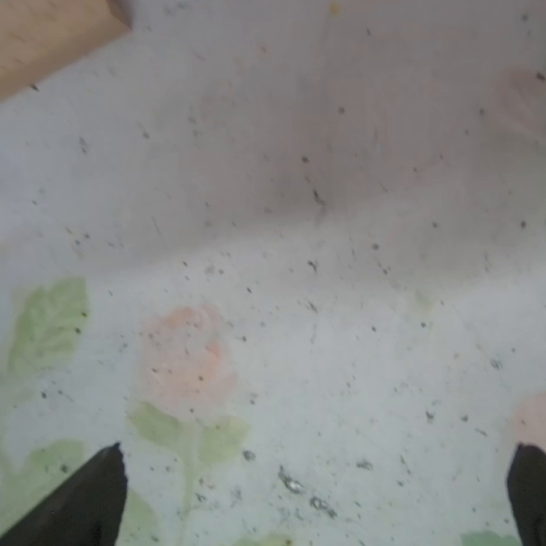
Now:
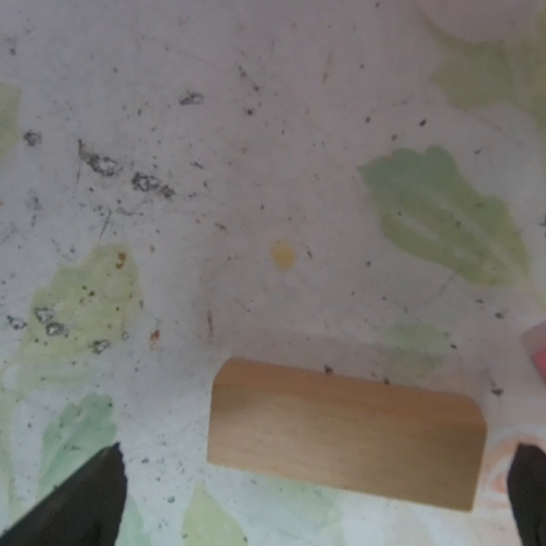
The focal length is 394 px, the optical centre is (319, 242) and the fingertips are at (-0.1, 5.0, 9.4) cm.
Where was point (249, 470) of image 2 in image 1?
out of view
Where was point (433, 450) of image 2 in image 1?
out of view
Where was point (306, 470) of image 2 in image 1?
out of view
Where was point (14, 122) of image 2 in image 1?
[239, 442]
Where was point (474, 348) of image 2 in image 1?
out of view
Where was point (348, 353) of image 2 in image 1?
out of view
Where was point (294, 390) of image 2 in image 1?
out of view
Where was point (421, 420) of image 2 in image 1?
out of view
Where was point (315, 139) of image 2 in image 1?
[438, 510]
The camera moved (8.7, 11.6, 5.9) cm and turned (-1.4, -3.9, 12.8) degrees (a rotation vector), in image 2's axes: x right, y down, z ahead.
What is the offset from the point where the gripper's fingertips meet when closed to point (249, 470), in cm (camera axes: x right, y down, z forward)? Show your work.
Same point in image 1: out of view, so can't triangulate
Depth ~ 11.1 cm
Right of the camera ~ -2.0 cm
Down from the camera ~ 6.0 cm
Offset = (right, down, depth) - fingertips = (-2.0, 6.0, 11.1) - (-0.1, 5.0, 9.4) = (-1.9, 1.0, 1.7) cm
Between the fingers? maybe
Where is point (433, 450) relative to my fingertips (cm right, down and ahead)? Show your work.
Same point in image 1: out of view, so can't triangulate
Depth ~ 10.6 cm
Right of the camera ~ 3.1 cm
Down from the camera ~ 5.2 cm
Offset = (right, down, depth) - fingertips = (3.1, 5.2, 10.6) - (-0.1, 5.0, 9.4) = (3.2, 0.2, 1.2) cm
Between the fingers? maybe
